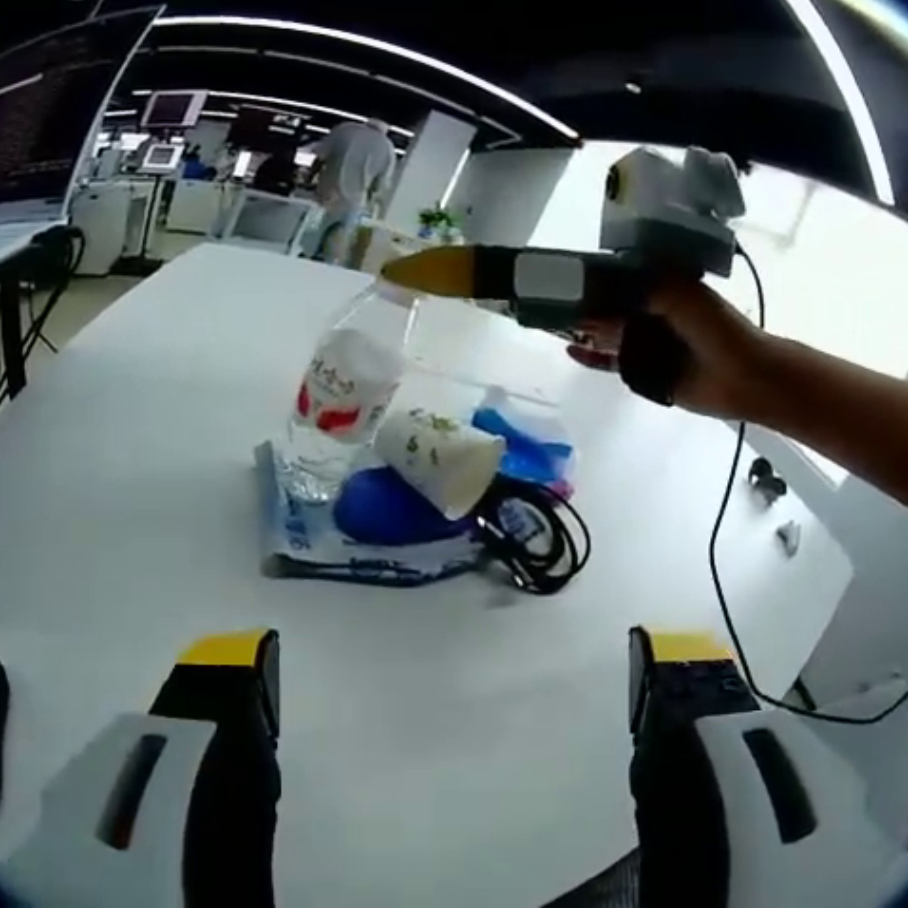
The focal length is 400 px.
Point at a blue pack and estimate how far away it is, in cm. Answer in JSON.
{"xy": [532, 445], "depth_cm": 42.4}
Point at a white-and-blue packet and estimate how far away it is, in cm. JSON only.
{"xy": [346, 548], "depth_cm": 25.0}
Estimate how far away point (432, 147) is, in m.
4.231
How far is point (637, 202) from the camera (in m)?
0.149
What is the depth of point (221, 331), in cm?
43.5
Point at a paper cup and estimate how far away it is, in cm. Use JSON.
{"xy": [437, 460], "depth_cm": 27.7}
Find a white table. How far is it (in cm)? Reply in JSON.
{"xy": [137, 434], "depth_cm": 25.2}
